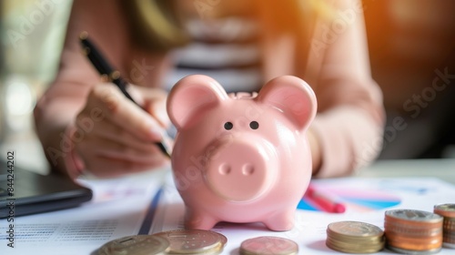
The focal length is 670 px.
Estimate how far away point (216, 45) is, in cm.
63.1
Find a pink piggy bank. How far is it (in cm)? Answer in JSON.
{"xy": [241, 151], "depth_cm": 34.9}
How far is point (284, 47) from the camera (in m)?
0.64
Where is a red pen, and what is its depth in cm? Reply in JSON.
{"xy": [324, 200], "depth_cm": 43.3}
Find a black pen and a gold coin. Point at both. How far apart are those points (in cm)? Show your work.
Black pen: at (110, 75), depth: about 49.1 cm
Gold coin: at (411, 229), depth: about 33.7 cm
Gap in the image plane: about 20.0 cm
Depth gap = 49.1 - 33.7 = 15.4 cm
Distance = sqrt(gap in the image plane^2 + depth gap^2) = sqrt(20.0^2 + 15.4^2) = 25.2 cm
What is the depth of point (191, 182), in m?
0.37
